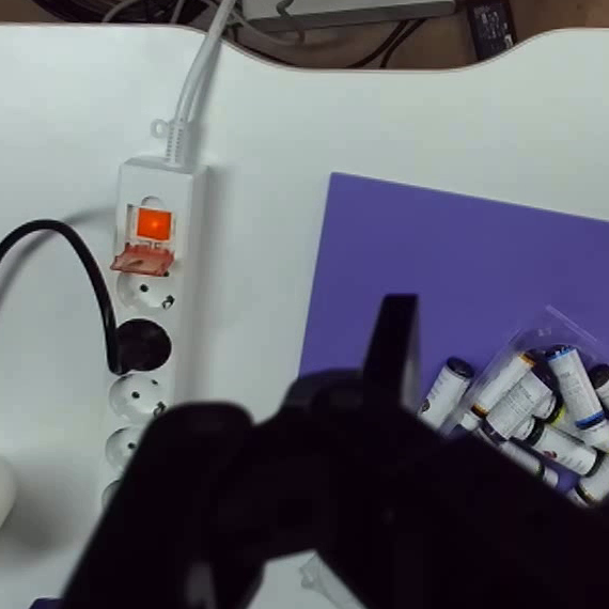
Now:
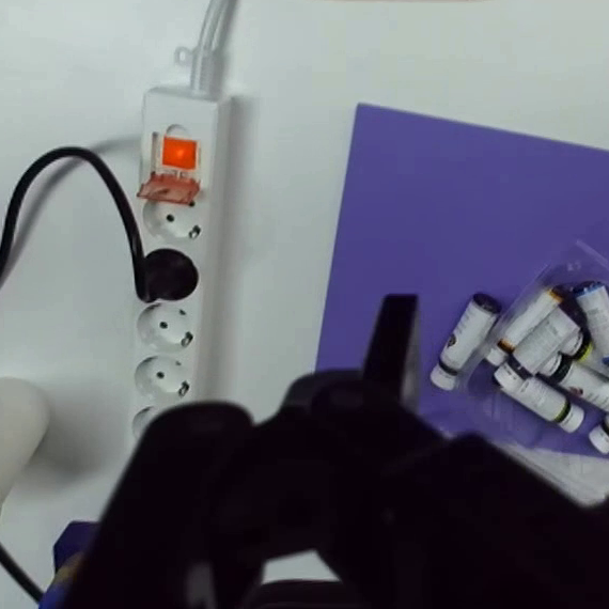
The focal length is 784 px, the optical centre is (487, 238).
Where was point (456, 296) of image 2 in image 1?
[430, 361]
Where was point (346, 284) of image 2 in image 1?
[320, 351]
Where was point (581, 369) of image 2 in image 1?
[554, 432]
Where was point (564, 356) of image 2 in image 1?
[537, 419]
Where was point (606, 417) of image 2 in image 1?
[580, 480]
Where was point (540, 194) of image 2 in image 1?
[511, 260]
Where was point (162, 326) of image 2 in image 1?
[134, 396]
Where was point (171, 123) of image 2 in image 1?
[146, 194]
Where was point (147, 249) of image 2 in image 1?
[120, 320]
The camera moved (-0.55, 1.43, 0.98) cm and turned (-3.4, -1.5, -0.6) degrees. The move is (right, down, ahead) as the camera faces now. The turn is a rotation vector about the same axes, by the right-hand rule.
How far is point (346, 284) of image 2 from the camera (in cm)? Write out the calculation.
Same point in image 1: (320, 351)
Lens distortion: small
With the camera's turn undone = (320, 351) rotated by (3.4, 1.5, 0.6) degrees = (341, 302)
Disparity in y = 302 − 284 = 18 px
Pixels from centre = 302 − 238 = 64 px
Depth = (focal length × move down − pixels from centre × move ahead) / disparity = (784 × 1.43 − 64 × 0.98) / 18 = (1121.12 − 62.72) / 18 = 1058.4 / 18 = 58.8 cm
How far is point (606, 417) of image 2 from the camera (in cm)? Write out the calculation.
Same point in image 1: (580, 480)
Lens distortion: small
With the camera's turn undone = (580, 480) rotated by (3.4, 1.5, 0.6) degrees = (597, 432)
Disparity in y = 432 − 417 = 15 px
Pixels from centre = 432 − 238 = 194 px
Depth = (focal length × move down − pixels from centre × move ahead) / disparity = (784 × 1.43 − 194 × 0.98) / 15 = (1121.12 − 190.12) / 15 = 931 / 15 = 62.1 cm
